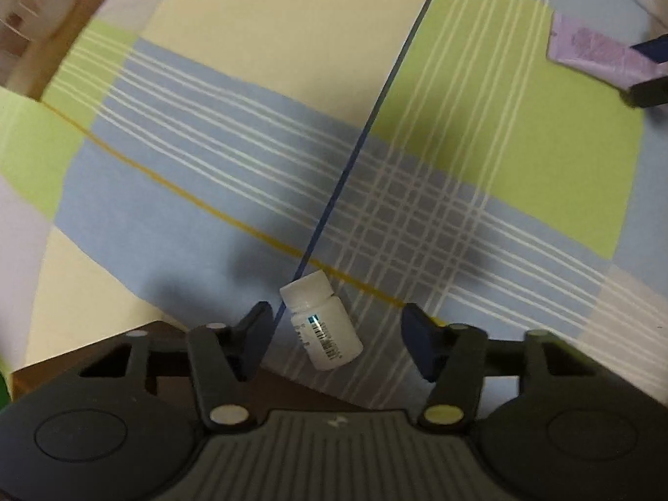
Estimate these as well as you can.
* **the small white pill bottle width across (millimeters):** 26
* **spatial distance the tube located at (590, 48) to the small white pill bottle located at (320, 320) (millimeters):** 233
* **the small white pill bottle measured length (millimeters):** 47
